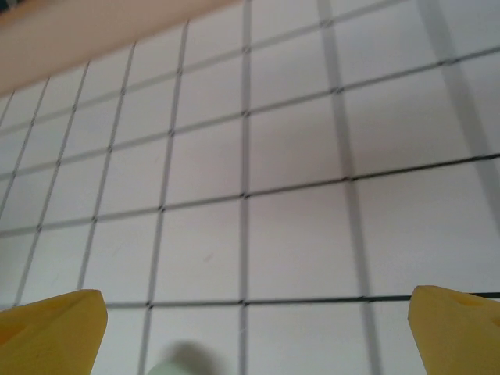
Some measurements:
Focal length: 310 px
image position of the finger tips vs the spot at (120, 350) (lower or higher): Higher.
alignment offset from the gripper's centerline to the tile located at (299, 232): 4 centimeters right, 8 centimeters down.
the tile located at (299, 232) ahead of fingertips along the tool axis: 16 centimeters.
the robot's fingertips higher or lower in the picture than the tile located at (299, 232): Lower.
